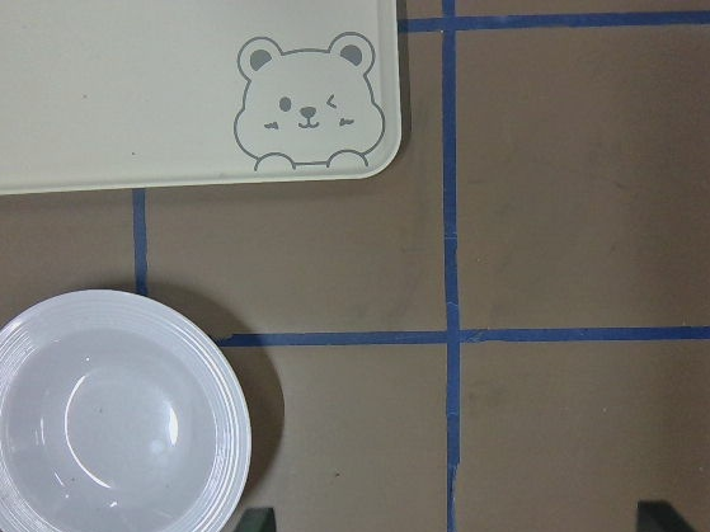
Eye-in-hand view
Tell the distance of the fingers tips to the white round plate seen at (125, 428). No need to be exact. roughly 39 cm
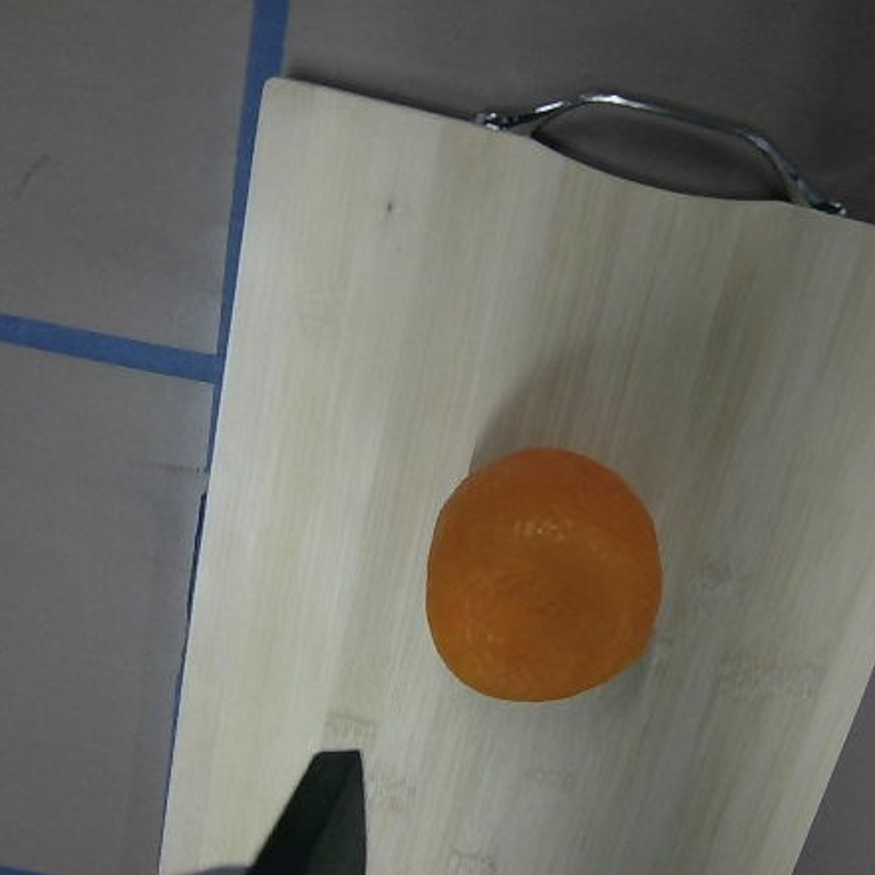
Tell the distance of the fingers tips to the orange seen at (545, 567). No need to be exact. roughly 9 cm
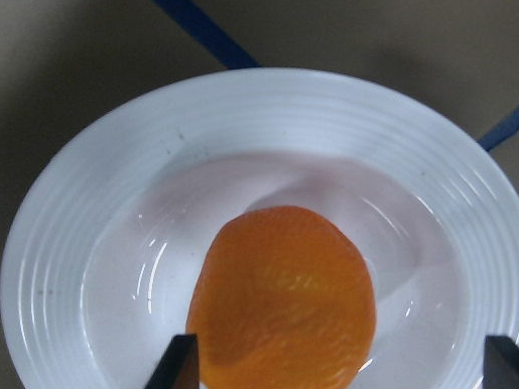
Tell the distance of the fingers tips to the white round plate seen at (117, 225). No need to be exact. roughly 10 cm
